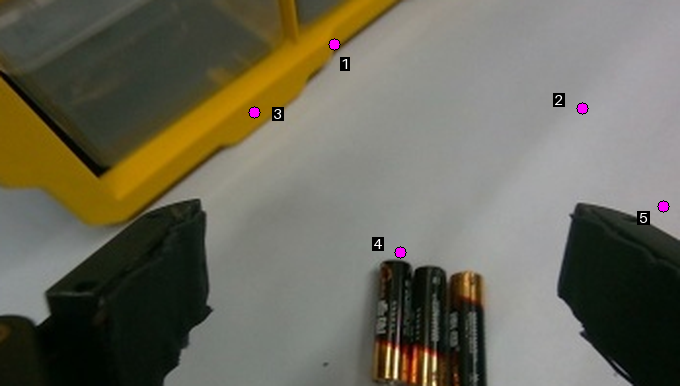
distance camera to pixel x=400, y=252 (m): 0.195
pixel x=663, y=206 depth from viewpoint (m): 0.206
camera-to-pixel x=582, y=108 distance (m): 0.237
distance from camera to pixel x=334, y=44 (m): 0.245
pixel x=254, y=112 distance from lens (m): 0.221
